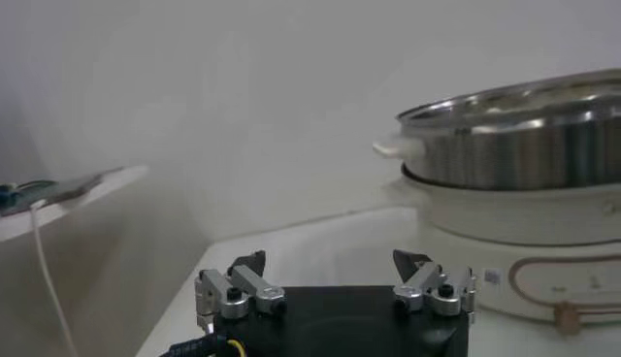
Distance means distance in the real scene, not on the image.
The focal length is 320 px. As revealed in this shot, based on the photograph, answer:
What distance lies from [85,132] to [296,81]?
1.538 feet

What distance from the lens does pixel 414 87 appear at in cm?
66.6

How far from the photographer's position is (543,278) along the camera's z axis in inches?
11.32

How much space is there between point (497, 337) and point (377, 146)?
0.748 feet

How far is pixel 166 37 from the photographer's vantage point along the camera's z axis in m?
0.64

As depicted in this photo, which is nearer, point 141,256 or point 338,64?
point 338,64

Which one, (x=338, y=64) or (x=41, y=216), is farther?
(x=338, y=64)

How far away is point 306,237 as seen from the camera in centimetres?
65.8

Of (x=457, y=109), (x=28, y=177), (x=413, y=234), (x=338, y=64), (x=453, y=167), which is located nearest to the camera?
(x=453, y=167)

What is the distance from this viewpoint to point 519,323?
1.033 feet

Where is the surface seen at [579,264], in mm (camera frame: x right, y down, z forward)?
(232, 70, 274)

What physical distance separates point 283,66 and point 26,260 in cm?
76.2

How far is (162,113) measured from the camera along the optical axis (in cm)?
67.8

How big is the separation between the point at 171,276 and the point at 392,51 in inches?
28.21

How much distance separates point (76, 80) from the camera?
66.1 centimetres

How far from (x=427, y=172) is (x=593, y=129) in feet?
0.46

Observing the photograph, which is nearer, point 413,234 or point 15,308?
point 413,234

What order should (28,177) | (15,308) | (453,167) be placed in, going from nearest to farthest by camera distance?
1. (453,167)
2. (28,177)
3. (15,308)

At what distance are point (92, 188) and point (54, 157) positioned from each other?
0.40 metres

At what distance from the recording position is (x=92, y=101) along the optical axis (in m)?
0.67

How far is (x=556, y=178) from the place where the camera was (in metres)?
0.26

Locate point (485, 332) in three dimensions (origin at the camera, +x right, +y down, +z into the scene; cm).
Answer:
(17.4, 14.7, 31.5)

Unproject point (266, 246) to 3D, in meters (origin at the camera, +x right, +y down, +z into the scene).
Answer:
(-0.090, 0.128, 0.652)
